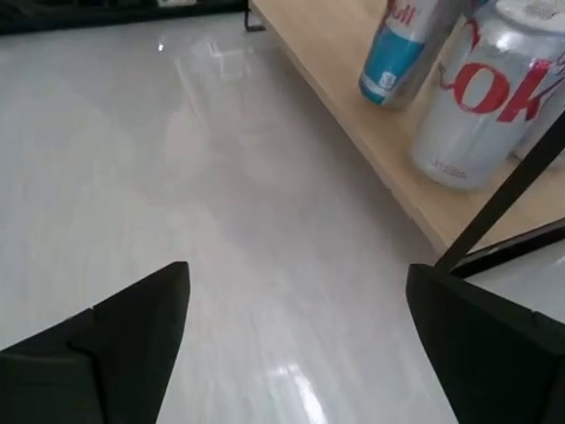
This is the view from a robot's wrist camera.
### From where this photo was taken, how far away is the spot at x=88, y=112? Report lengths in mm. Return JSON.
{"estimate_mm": 379}

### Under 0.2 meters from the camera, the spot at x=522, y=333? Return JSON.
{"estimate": true}

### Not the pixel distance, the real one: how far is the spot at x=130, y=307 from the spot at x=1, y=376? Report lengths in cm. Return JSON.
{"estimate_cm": 3.4}

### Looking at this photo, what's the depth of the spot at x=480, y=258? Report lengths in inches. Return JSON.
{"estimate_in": 12.2}

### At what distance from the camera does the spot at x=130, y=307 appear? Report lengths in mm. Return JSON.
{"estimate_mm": 73}

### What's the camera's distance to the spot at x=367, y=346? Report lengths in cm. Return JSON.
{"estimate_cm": 26.7}

